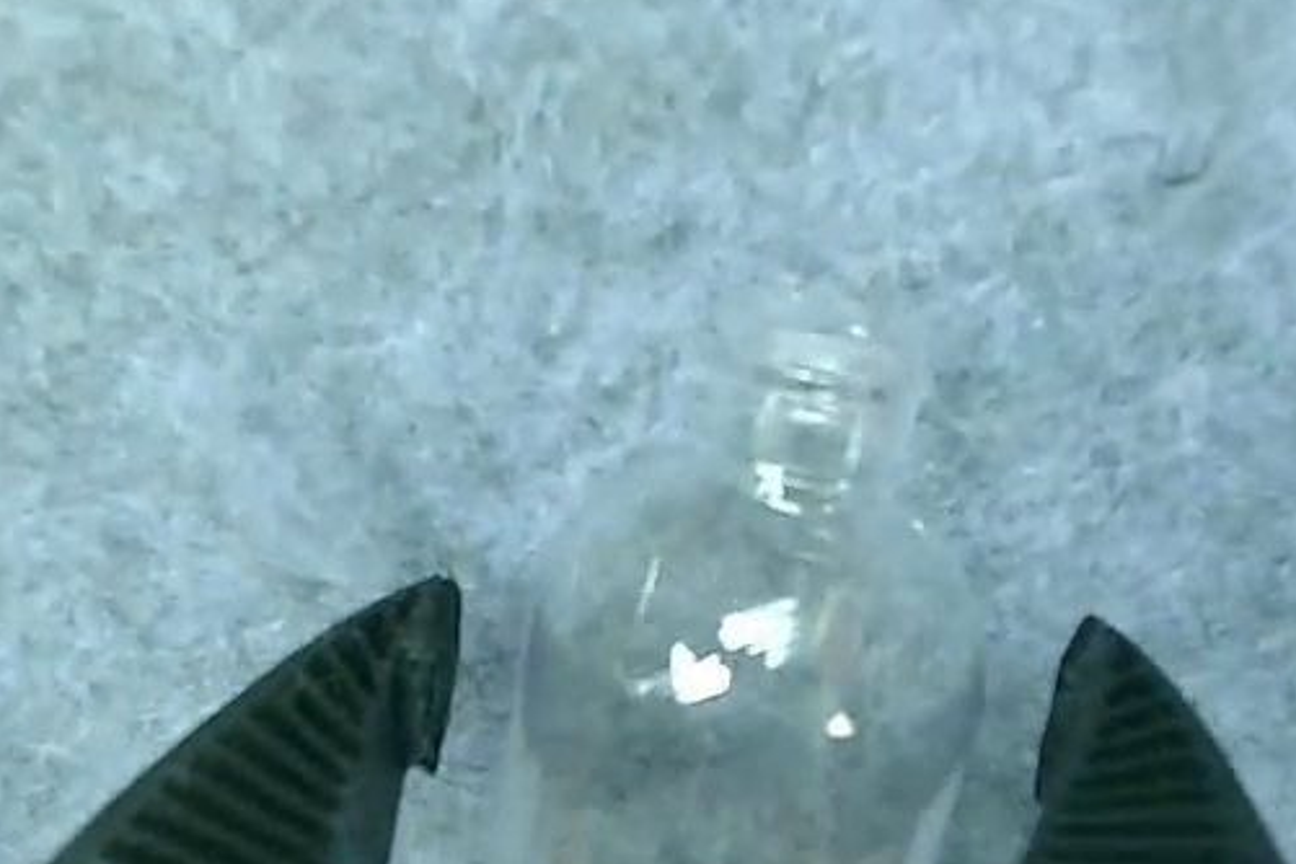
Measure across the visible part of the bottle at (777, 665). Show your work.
Actual span ≈ 5.1 cm
Opposite edges: (528, 630), (982, 694)
Span in the image = √((982 − 528)² + (694 − 630)²) = 458 px
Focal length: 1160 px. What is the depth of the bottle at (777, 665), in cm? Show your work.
Distance from the camera = focal length × actual span / span in the image = 1160 × 5.1 / 458 = 12.9 cm
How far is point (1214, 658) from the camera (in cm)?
12.8
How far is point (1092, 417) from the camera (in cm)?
12.0
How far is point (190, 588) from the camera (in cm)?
13.0
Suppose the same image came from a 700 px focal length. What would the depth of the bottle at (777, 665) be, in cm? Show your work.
Distance from the camera = focal length × actual span / span in the image = 700 × 5.1 / 458 = 7.8 cm
